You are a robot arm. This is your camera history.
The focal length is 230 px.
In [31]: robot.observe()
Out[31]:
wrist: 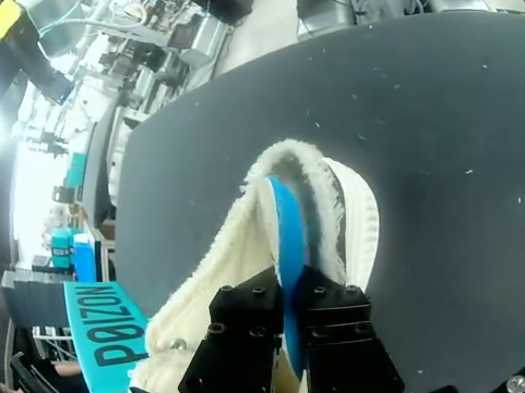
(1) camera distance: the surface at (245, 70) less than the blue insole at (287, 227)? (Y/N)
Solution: N
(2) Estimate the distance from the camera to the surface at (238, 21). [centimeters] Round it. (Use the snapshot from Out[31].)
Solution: 158 cm
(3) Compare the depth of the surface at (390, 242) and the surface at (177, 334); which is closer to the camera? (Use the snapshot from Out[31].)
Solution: the surface at (177, 334)
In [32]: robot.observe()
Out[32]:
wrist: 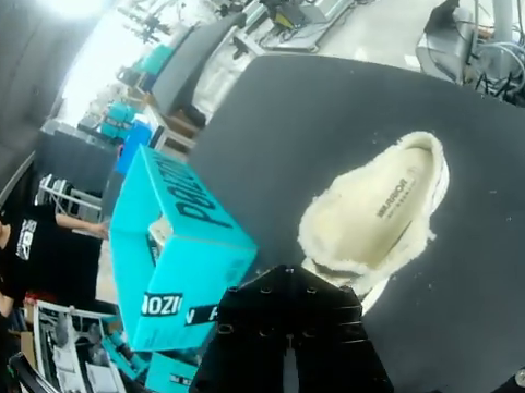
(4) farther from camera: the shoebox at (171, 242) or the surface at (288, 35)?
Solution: the surface at (288, 35)
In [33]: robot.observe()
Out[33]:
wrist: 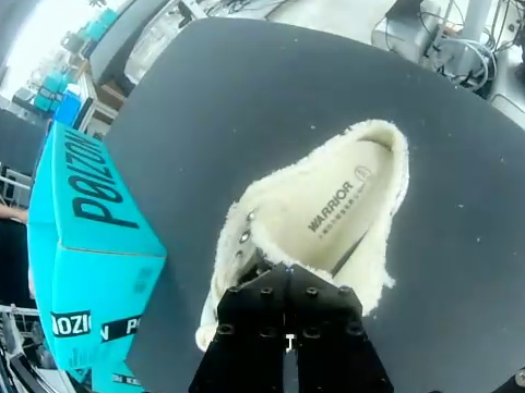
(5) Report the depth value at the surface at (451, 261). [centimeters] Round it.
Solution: 15 cm
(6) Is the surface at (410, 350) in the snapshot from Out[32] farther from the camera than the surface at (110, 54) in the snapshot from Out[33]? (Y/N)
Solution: N
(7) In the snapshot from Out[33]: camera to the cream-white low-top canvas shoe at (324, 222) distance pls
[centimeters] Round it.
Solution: 17 cm
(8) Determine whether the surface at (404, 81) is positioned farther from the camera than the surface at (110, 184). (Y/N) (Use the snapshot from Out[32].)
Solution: N
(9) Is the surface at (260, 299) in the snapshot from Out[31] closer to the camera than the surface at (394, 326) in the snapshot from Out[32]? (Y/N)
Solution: Y
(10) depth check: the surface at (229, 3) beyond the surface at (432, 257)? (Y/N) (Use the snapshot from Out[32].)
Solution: Y
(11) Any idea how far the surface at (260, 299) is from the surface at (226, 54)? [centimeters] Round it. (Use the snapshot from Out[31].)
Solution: 189 cm
